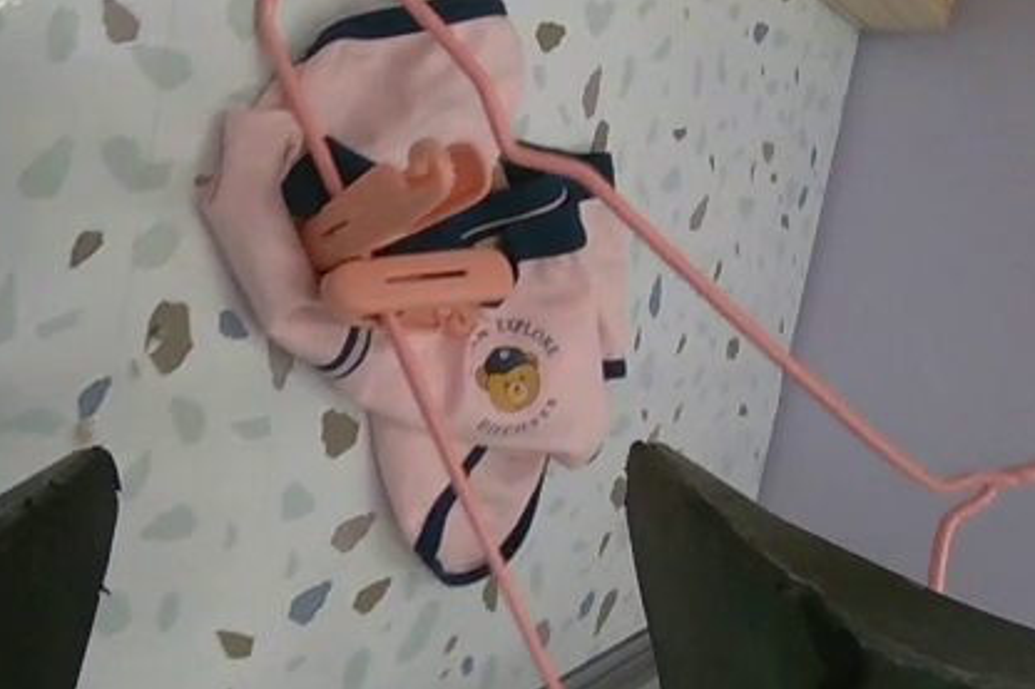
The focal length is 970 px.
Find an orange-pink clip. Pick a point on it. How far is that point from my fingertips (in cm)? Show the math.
Where the fingertips would meet: pixel (372, 462), depth ~ 14.8 cm
Orange-pink clip: pixel (391, 200), depth ~ 22.1 cm
Forward = object depth - fingertip depth = 22.1 - 14.8 = 7.3 cm
Right of the fingertips ~ 0.0 cm
Down from the fingertips ~ -4.7 cm
Total distance = sqrt(forward**2 + right**2 + down**2) = sqrt(7.3**2 + 0.0**2 + (-4.7)**2) = 8.7 cm
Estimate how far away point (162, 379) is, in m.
0.247
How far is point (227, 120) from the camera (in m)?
0.242
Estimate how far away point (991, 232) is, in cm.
59.5
